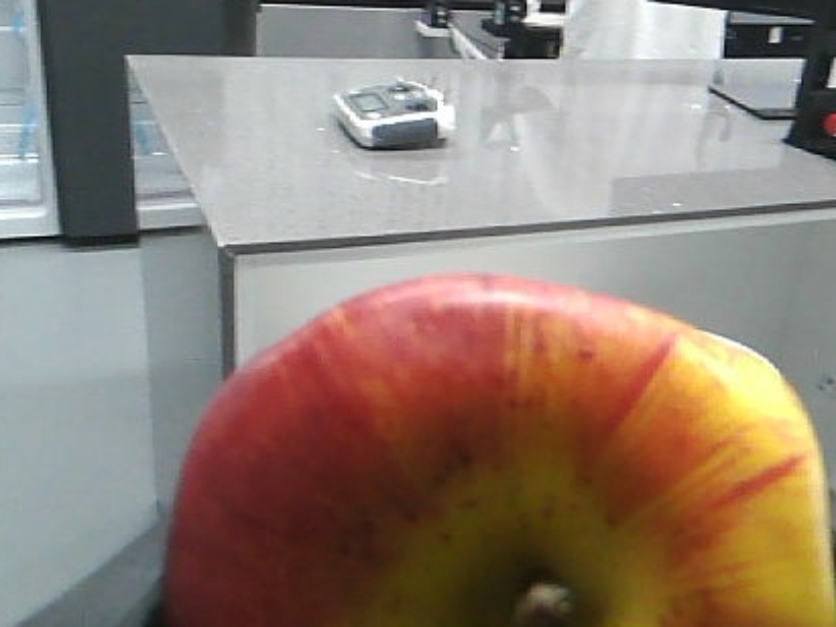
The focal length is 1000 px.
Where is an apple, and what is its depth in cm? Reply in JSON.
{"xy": [497, 566], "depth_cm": 9.4}
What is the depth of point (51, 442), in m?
2.231
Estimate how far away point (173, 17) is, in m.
2.919
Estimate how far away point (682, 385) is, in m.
0.093
